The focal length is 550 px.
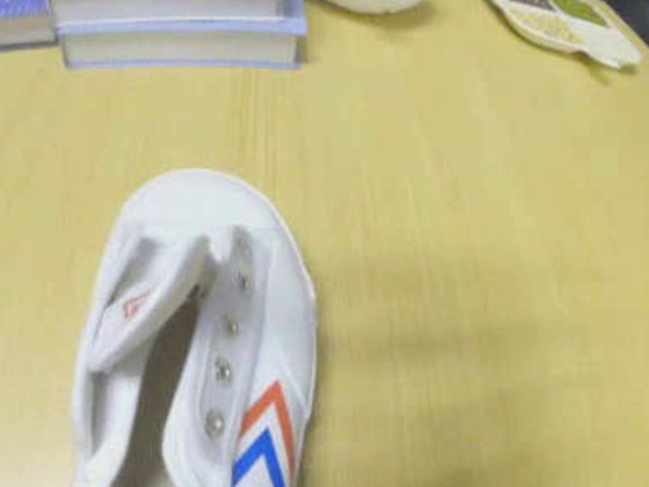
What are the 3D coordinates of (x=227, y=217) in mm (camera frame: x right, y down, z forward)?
(-40, -13, 228)

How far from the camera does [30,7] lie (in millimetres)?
337

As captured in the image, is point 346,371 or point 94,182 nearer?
point 346,371

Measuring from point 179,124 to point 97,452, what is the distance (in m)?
0.234

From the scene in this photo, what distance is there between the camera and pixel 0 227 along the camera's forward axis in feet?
0.852

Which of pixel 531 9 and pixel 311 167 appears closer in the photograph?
pixel 311 167

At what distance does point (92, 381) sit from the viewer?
6.39 inches

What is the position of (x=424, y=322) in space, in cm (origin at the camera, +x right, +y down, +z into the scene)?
(4.9, 4.3, 26.0)

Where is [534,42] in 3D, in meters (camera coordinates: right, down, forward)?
(0.199, -0.223, 0.462)

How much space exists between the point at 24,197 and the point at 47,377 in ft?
0.406

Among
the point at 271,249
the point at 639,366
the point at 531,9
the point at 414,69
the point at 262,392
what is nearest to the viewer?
the point at 262,392

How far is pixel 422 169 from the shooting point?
1.072 ft

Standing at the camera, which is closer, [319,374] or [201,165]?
[319,374]

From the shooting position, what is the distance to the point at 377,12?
419 millimetres

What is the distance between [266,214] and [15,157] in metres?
0.176

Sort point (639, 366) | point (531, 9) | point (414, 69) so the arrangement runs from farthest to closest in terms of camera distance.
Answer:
1. point (531, 9)
2. point (414, 69)
3. point (639, 366)

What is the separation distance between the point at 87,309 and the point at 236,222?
0.089 meters

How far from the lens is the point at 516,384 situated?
246 millimetres

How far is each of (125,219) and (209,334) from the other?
0.082 meters

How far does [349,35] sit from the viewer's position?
41.3cm

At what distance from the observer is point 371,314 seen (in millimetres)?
258

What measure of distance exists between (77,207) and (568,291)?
275 mm

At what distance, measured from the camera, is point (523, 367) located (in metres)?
0.252
